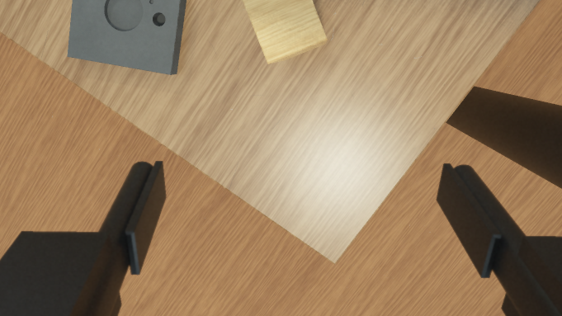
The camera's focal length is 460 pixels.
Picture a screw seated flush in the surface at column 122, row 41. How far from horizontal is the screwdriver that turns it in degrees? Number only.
90
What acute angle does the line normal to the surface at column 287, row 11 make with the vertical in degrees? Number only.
0
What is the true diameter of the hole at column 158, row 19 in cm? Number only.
1.3
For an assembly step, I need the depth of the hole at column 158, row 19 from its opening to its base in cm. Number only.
1.3
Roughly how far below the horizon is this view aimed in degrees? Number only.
76
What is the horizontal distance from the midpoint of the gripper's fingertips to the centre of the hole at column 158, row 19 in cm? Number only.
16.9
